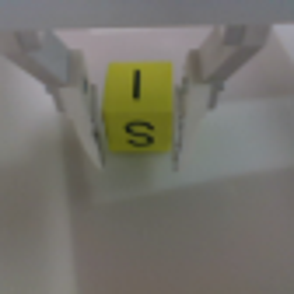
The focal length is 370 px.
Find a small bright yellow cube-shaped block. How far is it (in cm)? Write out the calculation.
Position in the image: (138, 117)
Edge pixels: (136, 64), (136, 152)
Apparent size = 152 - 64 = 88 px
Actual size ≈ 4.4 cm
Depth = focal length × actual size / apparent size = 370 × 4.4 / 88 = 18.5 cm
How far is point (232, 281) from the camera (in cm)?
16.1
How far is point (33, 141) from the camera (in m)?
0.20
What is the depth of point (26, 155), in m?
0.19
